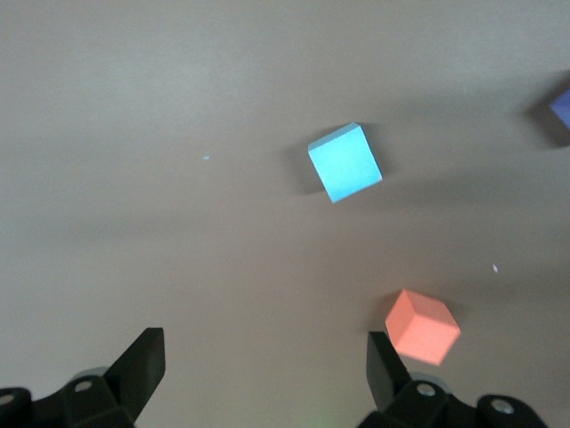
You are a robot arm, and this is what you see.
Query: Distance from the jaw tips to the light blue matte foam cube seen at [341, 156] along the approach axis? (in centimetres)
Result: 20.4 cm
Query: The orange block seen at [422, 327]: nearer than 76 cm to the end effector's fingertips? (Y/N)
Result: Y
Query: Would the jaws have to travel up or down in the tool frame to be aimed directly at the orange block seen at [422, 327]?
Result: Down
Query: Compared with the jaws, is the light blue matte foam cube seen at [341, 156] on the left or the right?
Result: Right
